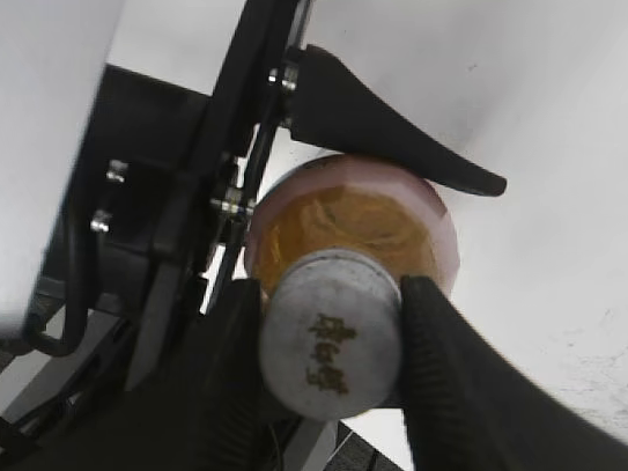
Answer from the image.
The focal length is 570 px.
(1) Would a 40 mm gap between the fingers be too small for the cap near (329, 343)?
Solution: no
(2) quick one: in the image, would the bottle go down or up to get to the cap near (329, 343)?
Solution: down
